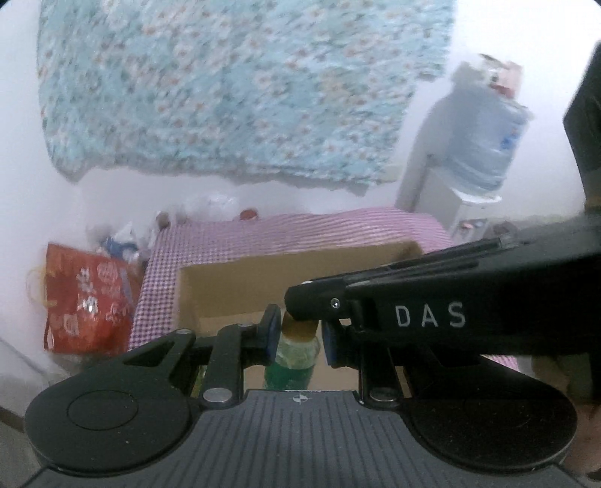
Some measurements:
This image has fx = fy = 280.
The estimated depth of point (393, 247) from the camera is 35.8 centimetres.
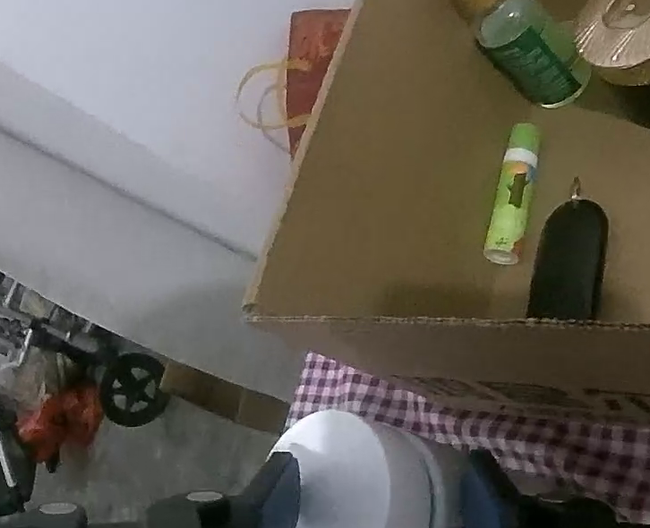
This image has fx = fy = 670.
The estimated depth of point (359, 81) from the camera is 23.3 centimetres.
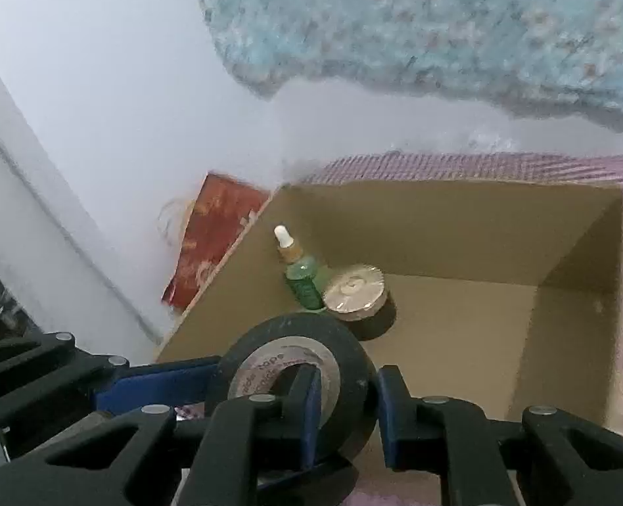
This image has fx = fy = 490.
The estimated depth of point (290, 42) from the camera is 106.6 centimetres.
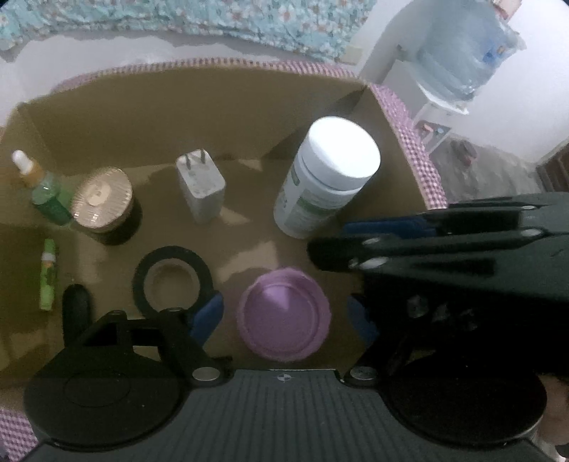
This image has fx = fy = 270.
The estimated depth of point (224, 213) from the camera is 23.2 centimetres.
